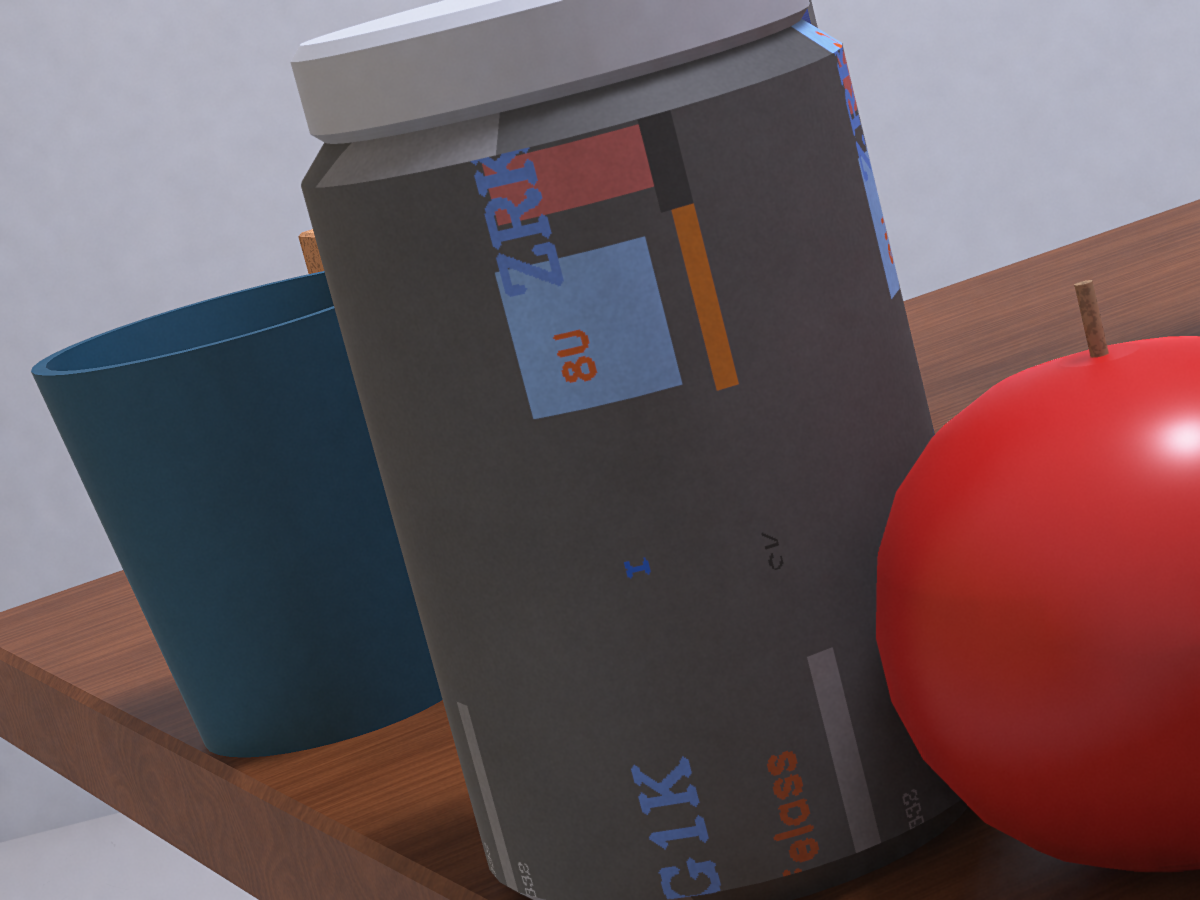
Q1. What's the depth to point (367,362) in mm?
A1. roughly 424 mm

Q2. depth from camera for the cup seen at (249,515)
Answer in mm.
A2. roughly 552 mm

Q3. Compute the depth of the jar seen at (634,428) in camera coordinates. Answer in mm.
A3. roughly 403 mm

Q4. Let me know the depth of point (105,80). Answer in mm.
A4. roughly 2764 mm

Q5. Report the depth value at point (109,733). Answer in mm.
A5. roughly 649 mm

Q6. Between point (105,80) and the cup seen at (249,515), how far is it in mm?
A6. roughly 2278 mm

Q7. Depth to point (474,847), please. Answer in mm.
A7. roughly 484 mm

